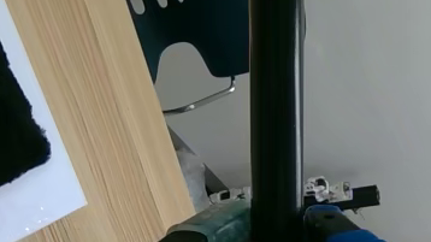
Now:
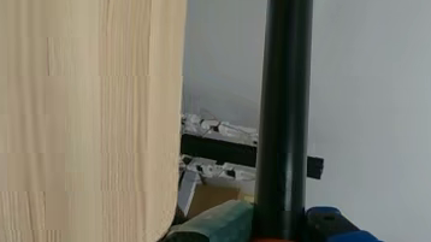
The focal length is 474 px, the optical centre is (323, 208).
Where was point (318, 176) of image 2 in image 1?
[376, 202]
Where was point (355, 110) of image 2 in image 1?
[388, 131]
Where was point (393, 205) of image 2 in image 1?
out of view
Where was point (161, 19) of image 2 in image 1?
[156, 172]
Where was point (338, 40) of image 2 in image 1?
[346, 79]
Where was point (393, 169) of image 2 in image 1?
out of view
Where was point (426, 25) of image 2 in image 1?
[419, 36]
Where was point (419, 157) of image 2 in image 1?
out of view
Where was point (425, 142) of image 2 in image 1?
out of view
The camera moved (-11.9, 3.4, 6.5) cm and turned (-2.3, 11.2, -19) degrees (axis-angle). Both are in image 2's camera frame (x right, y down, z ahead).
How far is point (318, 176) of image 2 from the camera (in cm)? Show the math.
In image 1: (376, 202)
Lens distortion: small
Without the rotation = (376, 202) rotated by (2.3, -11.2, 19) degrees = (287, 186)
Shift in x = 287 - 318 = -31 px
Pixels from centre = 287 - 323 = -36 px
Depth = (focal length * move right - pixels from centre * move ahead) / shift = (474 * (-11.9) - (-36) * 6.5) / (-31) = (-5640.6 - (-234)) / (-31) = -5406.6 / (-31) = 174.4 cm
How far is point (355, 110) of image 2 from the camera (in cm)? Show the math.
In image 1: (388, 131)
Lens distortion: small
Without the rotation = (388, 131) rotated by (2.3, -11.2, 19) degrees = (321, 123)
Shift in x = 321 - 355 = -34 px
Pixels from centre = 321 - 323 = -2 px
Depth = (focal length * move right - pixels from centre * move ahead) / shift = (474 * (-11.9) - (-2) * 6.5) / (-34) = (-5640.6 - (-13)) / (-34) = -5627.6 / (-34) = 165.5 cm
